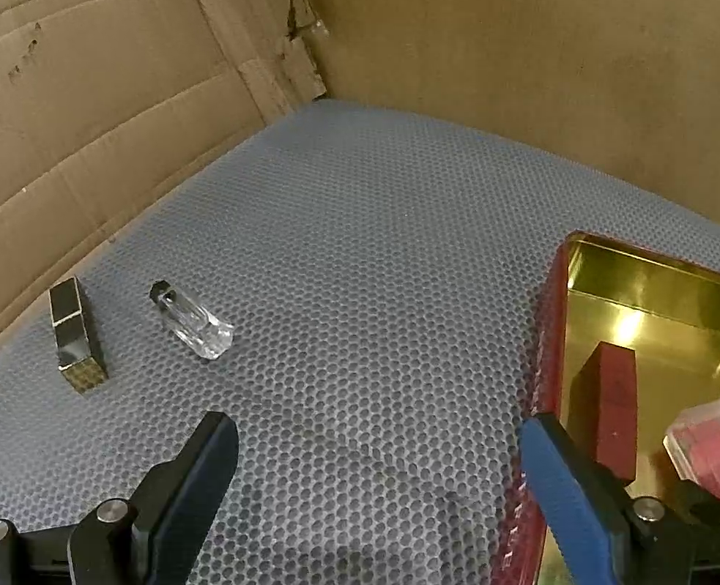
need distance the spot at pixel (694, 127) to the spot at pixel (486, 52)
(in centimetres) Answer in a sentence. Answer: The distance of the spot at pixel (694, 127) from the spot at pixel (486, 52) is about 19.1 cm.
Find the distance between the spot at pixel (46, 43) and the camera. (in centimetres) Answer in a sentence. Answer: The spot at pixel (46, 43) appears at a camera distance of 27.5 cm.
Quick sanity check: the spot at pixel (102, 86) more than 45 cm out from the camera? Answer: no
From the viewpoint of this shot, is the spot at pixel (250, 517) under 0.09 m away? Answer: no
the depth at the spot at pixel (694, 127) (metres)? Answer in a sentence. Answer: Along the camera's viewing axis, the spot at pixel (694, 127) is 0.276 m out.
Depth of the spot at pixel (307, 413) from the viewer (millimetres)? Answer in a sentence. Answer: The spot at pixel (307, 413) lies at roughly 216 mm from the camera.
